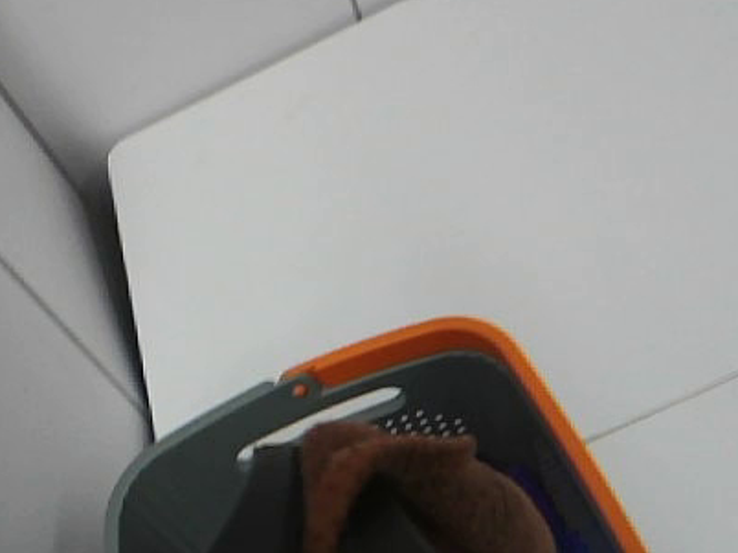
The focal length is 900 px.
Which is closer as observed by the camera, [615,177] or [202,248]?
[615,177]

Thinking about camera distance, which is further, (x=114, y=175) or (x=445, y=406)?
(x=114, y=175)

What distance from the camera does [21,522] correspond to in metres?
0.575

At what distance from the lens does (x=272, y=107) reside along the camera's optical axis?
1012mm

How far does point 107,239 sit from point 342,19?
38.2 cm

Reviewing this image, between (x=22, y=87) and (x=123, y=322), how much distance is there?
0.290 meters

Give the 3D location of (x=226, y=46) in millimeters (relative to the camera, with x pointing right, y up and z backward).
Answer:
(-164, 265, -1037)

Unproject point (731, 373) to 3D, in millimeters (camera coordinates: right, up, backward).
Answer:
(257, -69, -674)

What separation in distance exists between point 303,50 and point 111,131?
25.0 cm

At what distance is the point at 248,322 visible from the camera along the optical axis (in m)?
0.832

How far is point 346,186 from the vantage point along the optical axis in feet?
2.956

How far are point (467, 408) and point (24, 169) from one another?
53.3 centimetres

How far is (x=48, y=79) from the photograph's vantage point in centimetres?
99.9

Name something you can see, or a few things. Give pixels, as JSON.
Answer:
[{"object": "towel", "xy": [450, 504]}]

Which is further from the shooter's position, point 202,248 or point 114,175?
point 114,175

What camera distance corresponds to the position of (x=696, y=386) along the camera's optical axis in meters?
0.674

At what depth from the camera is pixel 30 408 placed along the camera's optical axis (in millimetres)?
665

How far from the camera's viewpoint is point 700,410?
0.664 m
